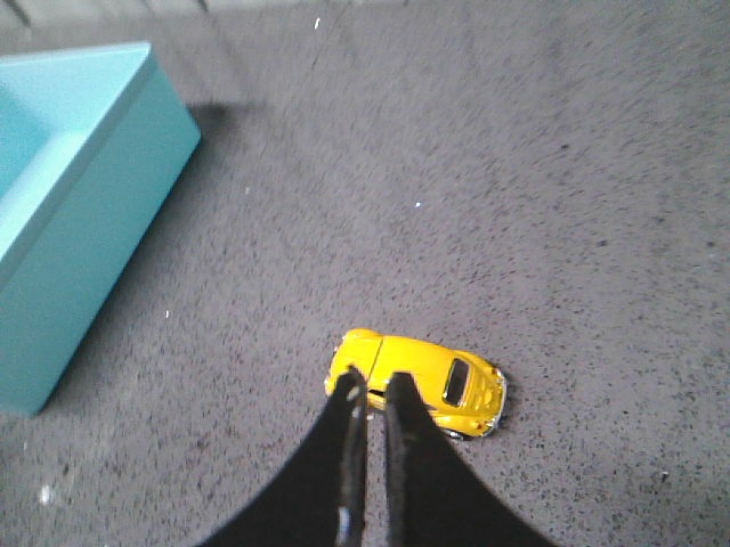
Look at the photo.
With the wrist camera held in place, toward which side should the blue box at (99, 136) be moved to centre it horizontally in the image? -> Right
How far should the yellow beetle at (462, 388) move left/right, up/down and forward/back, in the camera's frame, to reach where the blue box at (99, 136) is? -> 25.8 centimetres left / 16.5 centimetres up / 12.6 centimetres forward
